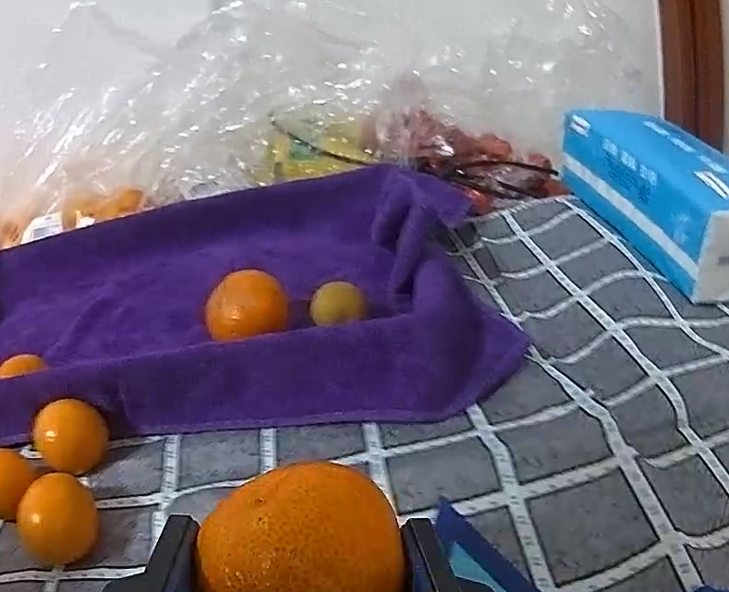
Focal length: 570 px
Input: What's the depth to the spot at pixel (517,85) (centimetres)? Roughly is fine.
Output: 47 cm
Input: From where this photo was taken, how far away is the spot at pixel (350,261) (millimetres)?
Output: 353 mm
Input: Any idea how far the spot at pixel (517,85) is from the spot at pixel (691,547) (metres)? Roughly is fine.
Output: 0.42 m
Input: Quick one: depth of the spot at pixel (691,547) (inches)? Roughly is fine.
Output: 6 in
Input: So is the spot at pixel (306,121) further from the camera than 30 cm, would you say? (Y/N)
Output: Y
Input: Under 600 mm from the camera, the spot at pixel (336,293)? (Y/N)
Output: Y
